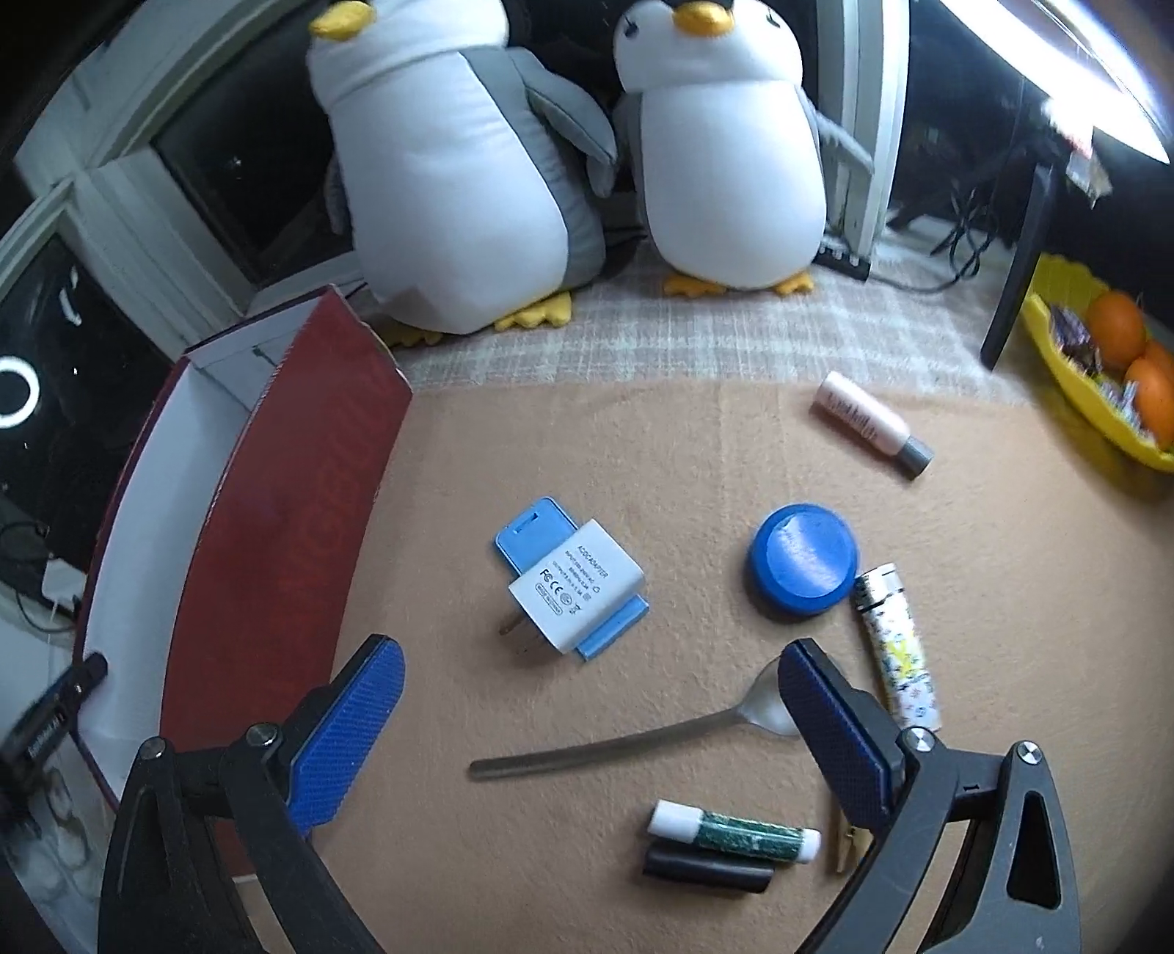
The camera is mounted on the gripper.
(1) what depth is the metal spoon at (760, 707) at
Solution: Somewhere near 16.0 cm.
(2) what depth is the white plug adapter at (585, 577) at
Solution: Somewhere near 17.5 cm.
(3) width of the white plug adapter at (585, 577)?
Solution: Probably around 4.5 cm.
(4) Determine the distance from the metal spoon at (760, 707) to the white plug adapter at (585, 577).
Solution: My estimate is 8.9 cm.
